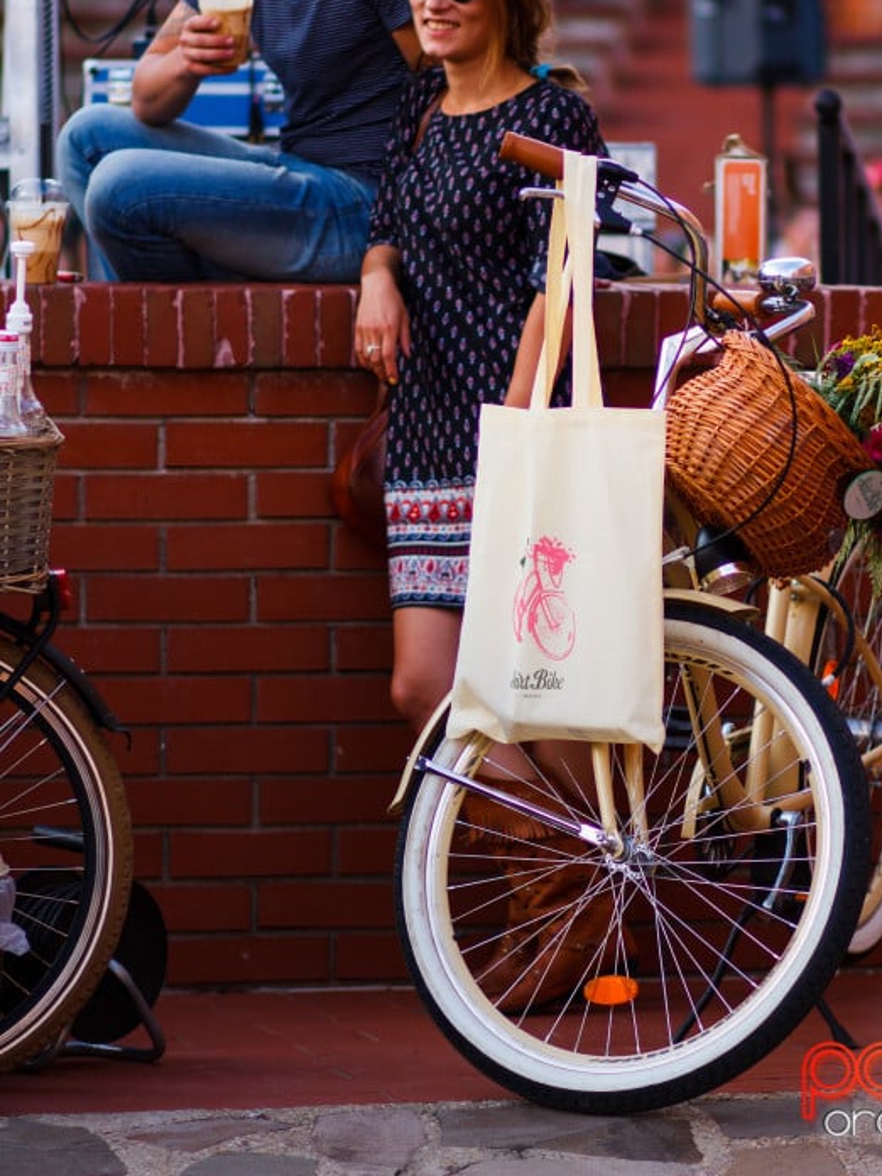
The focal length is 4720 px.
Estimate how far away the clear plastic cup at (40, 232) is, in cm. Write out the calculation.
Edges: (38, 178), (38, 286)
Physical span ~ 21.1 cm
Span in pixels = 286 - 178 = 108 px
Depth = focal length * physical span / span in pixels = 4720 * 21.1 / 108 = 922.1 cm
